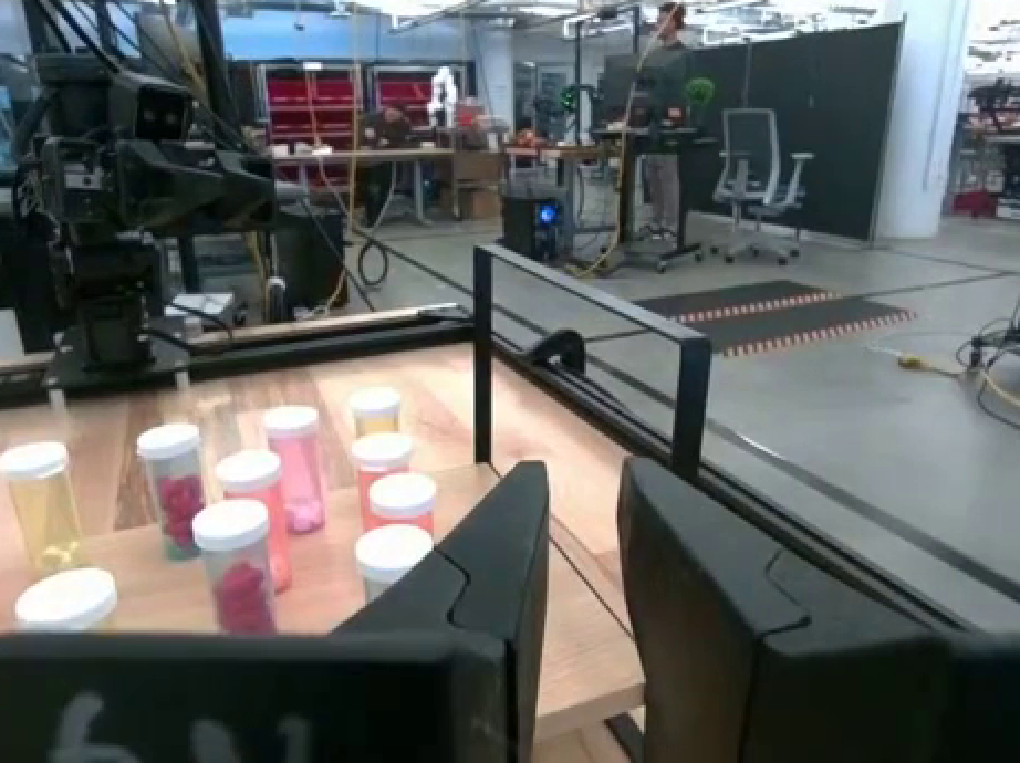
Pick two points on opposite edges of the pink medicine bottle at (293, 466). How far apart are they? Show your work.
Physical size ≈ 7.0 cm
Endpoints: (289, 405), (299, 533)
Apparent size = sqrt((299 - 289)^2 + (533 - 405)^2) = 128 px
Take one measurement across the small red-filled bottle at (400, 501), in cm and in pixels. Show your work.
Physical size ≈ 2.5 cm
Endpoints: (370, 500), (434, 504)
Apparent size = sqrt((434 - 370)^2 + (504 - 500)^2) = 64 px
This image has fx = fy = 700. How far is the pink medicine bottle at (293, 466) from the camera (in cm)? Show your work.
Depth = focal length * physical size / apparent size = 700 * 7.0 / 128 = 38.3 cm
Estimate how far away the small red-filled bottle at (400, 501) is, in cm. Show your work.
Depth = focal length * physical size / apparent size = 700 * 2.5 / 64 = 27.3 cm
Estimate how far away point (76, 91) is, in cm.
53.5
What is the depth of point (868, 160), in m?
4.02
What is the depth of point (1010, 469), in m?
1.97
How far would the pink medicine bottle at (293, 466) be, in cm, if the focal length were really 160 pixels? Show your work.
Depth = focal length * physical size / apparent size = 160 * 7.0 / 128 = 8.8 cm
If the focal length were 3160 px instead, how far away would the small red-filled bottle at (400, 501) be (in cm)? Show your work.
Depth = focal length * physical size / apparent size = 3160 * 2.5 / 64 = 123.4 cm
